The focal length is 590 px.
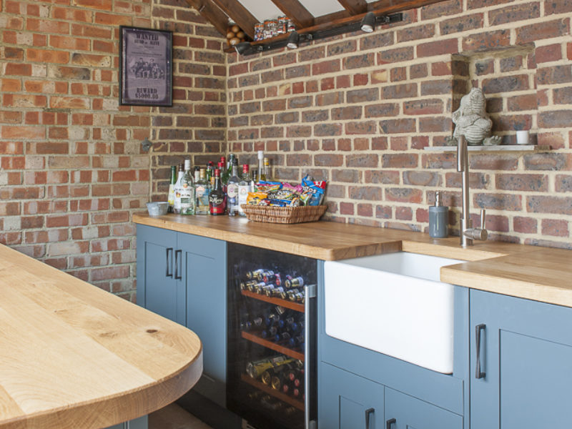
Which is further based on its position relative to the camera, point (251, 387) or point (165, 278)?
point (165, 278)

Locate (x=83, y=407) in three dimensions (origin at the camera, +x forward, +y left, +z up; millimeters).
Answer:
(938, 321, -306)

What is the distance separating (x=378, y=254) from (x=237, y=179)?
1.39 metres

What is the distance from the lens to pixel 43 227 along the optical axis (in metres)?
3.29

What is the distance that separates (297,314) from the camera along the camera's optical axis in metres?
2.34

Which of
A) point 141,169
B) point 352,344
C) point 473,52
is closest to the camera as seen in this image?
point 352,344

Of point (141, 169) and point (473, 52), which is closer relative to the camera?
point (473, 52)

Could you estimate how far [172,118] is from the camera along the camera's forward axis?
3631mm

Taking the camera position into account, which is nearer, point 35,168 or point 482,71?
point 482,71

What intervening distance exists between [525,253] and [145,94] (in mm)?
2389

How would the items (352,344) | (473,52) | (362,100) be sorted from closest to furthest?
(352,344)
(473,52)
(362,100)

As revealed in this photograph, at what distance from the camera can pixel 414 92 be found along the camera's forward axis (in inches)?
104

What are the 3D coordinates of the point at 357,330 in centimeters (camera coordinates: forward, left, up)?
(200, -24, -39)

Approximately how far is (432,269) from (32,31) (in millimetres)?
2450

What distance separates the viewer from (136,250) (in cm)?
356

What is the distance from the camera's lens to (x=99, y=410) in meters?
0.96

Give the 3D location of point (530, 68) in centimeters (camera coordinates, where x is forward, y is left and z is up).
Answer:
(229, -94, 56)

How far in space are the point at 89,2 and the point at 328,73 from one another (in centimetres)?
143

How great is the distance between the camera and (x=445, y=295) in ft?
5.61

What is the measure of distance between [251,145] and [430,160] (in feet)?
4.43

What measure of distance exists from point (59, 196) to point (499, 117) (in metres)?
2.33

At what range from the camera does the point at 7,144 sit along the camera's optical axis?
125 inches

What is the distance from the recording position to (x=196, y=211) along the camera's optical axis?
11.3 feet
